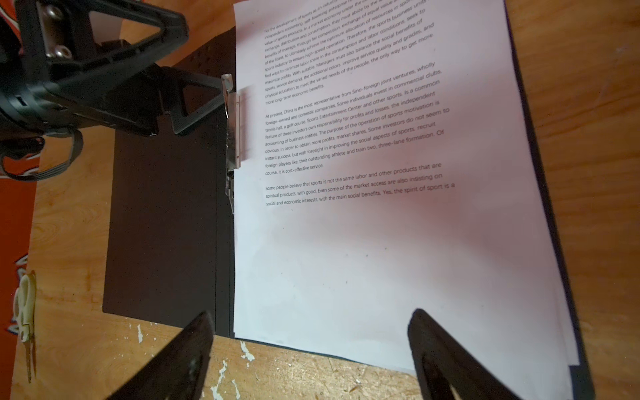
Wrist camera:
If you're looking at the metal clip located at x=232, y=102 in the image and want to look at the printed page next, which way do you shift your gaze, left or right?
right
A gripper starting at the camera moves straight at a fixed speed. Which of the printed page or the metal clip takes less time to reach?
the printed page
On which side of the printed page, right or left as the camera sees it, should a brace go so it doesn't tip when the gripper pulls it sideways?
left
Turn the image a quarter turn anticlockwise: which of the metal clip or the printed page is then nearer the left-hand edge?
the metal clip
Suppose a radar at the camera lens pinged once. Would the echo off the printed page arrive after the echo off the metal clip?
no
